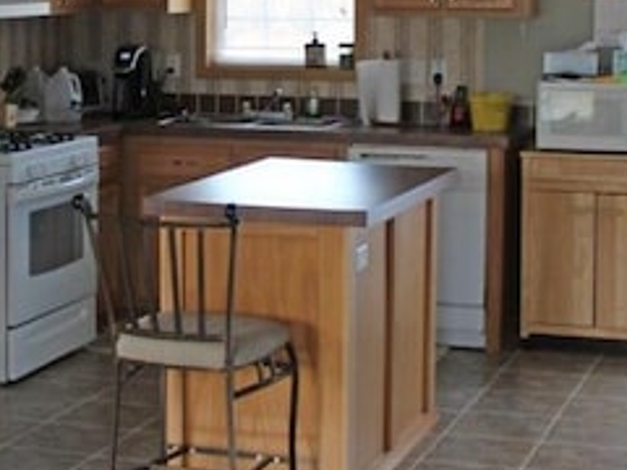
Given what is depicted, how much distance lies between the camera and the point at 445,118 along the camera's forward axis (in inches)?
291

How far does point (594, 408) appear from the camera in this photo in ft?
19.7

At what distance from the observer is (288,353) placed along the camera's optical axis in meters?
4.68

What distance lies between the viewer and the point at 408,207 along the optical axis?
4944 millimetres

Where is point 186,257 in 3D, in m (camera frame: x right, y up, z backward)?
(-0.38, -0.07, -4.84)

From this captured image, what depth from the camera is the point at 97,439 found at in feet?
17.9

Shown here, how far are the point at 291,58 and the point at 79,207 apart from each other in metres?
3.04

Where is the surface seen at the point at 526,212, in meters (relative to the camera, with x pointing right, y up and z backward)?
(0.89, 0.09, -6.84)

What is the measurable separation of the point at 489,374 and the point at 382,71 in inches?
62.6

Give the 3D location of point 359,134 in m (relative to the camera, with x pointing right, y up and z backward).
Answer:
(0.20, 0.43, -6.98)

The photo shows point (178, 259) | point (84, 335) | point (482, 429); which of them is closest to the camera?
point (178, 259)

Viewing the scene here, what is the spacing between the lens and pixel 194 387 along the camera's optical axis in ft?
16.1

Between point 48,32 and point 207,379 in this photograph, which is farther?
point 48,32

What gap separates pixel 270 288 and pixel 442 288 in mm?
2264

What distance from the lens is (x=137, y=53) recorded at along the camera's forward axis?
7686 mm

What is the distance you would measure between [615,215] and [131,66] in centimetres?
240

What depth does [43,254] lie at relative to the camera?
6.30m

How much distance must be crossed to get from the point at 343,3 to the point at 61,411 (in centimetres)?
272

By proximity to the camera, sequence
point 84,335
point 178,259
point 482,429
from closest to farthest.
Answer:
point 178,259 < point 482,429 < point 84,335

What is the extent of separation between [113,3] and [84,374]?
2036 mm

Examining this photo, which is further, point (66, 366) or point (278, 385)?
point (66, 366)

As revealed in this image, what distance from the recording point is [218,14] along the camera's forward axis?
25.6 ft

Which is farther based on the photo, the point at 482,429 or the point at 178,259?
the point at 482,429
